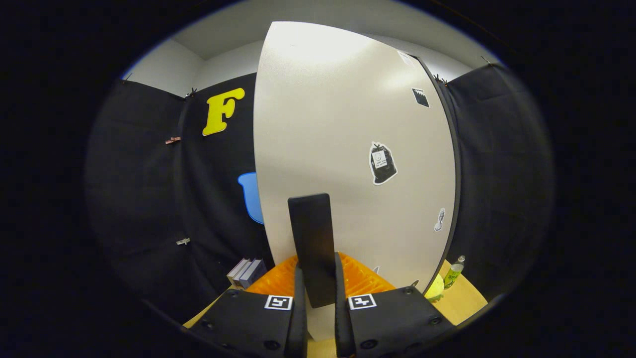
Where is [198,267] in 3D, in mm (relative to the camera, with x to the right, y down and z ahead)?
(-740, 560, 623)

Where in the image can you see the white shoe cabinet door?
(348, 129)

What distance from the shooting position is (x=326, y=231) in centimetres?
11.1

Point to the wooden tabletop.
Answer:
(464, 303)

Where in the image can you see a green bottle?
[453,272]

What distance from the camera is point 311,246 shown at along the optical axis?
10.9 centimetres

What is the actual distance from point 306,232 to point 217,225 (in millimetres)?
796

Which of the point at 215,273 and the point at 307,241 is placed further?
the point at 215,273

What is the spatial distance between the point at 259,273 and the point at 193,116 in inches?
39.54

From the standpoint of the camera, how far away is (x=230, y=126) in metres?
0.668

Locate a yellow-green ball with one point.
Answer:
(436, 288)

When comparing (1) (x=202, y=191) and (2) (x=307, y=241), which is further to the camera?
(1) (x=202, y=191)

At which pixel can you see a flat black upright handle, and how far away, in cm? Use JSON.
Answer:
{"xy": [311, 233], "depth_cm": 10.8}

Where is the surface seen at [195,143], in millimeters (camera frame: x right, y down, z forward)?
(-700, -261, 662)

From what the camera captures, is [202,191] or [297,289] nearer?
[297,289]

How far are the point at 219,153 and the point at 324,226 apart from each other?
79.6 cm

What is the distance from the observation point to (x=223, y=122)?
66.2 cm

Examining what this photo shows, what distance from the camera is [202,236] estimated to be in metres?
0.663

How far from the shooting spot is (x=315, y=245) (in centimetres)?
10.9

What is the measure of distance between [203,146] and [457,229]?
165.7 cm

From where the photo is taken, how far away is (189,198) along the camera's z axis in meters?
0.660

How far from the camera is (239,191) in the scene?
0.695 meters
